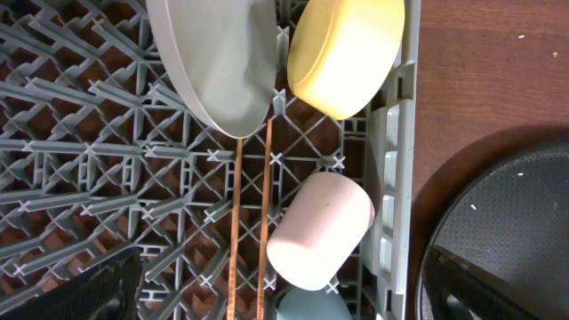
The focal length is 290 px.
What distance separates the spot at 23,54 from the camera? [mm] 326 millimeters
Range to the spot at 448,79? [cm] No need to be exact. 34 centimeters
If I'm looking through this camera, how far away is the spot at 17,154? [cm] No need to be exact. 32 centimeters
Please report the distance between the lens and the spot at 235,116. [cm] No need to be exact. 24 centimeters
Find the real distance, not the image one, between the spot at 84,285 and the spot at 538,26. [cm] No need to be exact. 48 centimeters
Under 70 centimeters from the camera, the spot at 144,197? yep
